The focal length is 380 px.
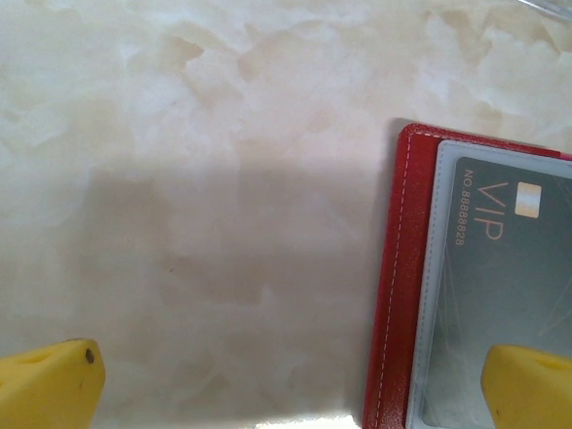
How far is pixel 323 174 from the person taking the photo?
5.04 inches

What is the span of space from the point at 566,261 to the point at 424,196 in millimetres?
53

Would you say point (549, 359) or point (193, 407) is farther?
point (193, 407)

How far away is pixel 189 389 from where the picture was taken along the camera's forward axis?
11.9 cm

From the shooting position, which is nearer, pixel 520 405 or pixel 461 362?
pixel 520 405

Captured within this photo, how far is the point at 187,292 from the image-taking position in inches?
4.76

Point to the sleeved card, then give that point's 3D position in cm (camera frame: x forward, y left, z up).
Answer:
(515,277), at (12.2, -7.5, -2.0)

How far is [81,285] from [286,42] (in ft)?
0.338

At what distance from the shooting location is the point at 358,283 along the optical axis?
12.6cm

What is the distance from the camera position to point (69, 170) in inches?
4.74

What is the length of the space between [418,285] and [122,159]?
0.334 ft

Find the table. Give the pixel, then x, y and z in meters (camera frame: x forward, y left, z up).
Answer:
(228, 179), at (0.125, 0.019, 0.011)

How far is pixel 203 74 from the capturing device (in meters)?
0.127

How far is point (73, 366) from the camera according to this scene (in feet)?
0.270

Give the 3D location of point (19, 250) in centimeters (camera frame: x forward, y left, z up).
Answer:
(11.7, 8.2, -1.1)

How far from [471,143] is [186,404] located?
0.408 feet

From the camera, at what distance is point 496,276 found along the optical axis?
0.400ft

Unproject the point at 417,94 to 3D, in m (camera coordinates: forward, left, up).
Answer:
(0.133, -0.046, 0.042)

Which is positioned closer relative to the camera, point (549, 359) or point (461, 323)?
point (549, 359)
